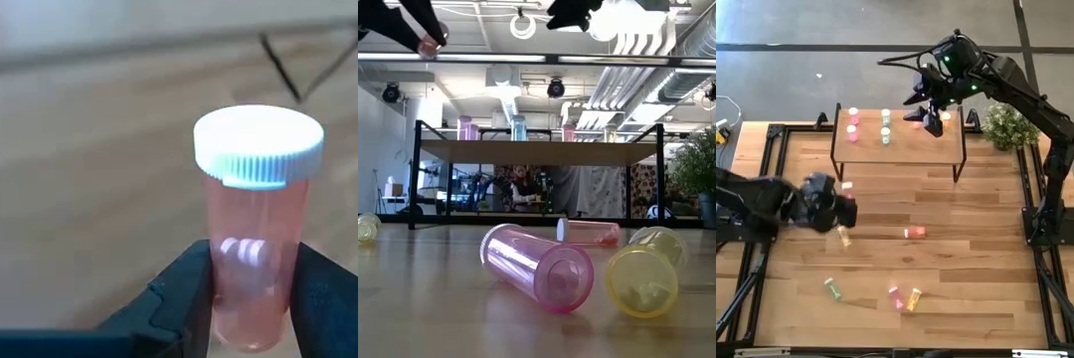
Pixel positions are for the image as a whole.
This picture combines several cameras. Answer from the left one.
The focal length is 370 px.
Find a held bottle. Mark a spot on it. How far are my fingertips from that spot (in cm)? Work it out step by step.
Where the fingertips would meet: pixel (255, 259), depth ≈ 11.0 cm
Held bottle: pixel (252, 225), depth ≈ 8.1 cm
Ahead = object depth - fingertip depth = 8.1 - 11.0 = -2.9 cm
Right of the fingertips ≈ -0.3 cm
Down from the fingertips ≈ -1.2 cm
Total distance = √(ahead² + right² + down²) = √((-2.9)² + (-0.3)² + (-1.2)²) = 3.2 cm
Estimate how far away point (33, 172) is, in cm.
31.6
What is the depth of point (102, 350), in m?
0.034
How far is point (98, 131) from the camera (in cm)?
35.5
